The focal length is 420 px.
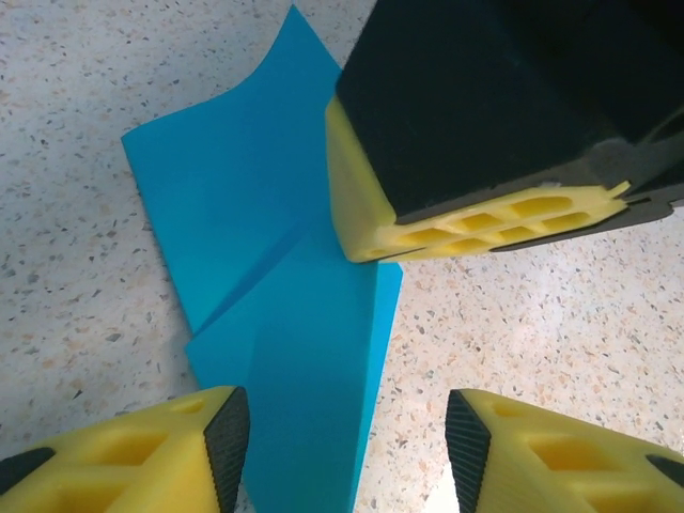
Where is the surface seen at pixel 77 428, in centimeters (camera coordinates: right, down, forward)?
(-8.2, 5.3, 12.8)

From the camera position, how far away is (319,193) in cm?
18.4

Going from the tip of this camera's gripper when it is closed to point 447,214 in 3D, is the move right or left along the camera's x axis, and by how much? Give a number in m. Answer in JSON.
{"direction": "right", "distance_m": 0.018}

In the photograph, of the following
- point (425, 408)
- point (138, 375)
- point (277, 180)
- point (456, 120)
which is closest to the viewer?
point (456, 120)

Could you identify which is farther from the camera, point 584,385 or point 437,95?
point 584,385

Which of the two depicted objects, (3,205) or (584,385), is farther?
(584,385)

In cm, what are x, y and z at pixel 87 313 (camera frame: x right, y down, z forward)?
(-8.8, 2.0, 14.3)

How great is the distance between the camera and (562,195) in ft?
0.224

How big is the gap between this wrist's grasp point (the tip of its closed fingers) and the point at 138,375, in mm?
84

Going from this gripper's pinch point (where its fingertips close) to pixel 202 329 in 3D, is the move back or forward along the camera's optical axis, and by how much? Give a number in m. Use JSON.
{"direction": "forward", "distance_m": 0.055}

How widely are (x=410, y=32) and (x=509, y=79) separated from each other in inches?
0.90

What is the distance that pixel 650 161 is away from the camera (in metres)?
0.063

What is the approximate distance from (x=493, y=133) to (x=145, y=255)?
0.138 m

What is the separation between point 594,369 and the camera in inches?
7.69

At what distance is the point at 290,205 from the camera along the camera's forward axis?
0.180 meters

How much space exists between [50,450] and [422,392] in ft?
0.426

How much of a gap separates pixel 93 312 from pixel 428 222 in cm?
12.4

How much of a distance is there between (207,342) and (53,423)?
0.165 ft

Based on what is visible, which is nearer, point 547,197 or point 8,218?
point 547,197

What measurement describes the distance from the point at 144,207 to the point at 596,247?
0.235 meters

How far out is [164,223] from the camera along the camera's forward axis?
165 mm

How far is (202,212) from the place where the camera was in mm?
171

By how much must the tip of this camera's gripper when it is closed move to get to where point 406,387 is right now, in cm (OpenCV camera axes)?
(2.4, 1.8, 7.2)

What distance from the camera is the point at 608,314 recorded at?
214 millimetres

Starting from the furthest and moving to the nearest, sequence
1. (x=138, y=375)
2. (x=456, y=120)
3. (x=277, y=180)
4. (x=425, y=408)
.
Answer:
(x=277, y=180) → (x=425, y=408) → (x=138, y=375) → (x=456, y=120)

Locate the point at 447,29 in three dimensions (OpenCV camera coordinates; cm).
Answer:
(1.7, -3.7, 6.8)

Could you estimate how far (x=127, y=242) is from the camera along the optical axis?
15.8 centimetres
